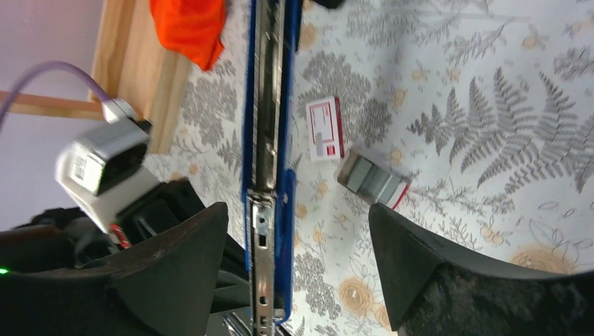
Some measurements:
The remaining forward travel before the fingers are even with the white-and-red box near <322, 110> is 18.8 centimetres.
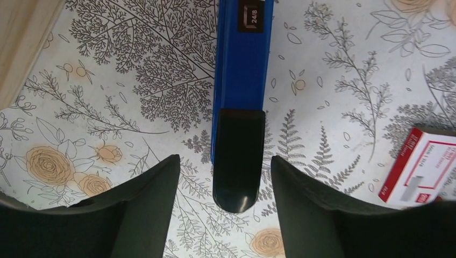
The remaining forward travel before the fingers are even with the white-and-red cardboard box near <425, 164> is 1.4 centimetres.
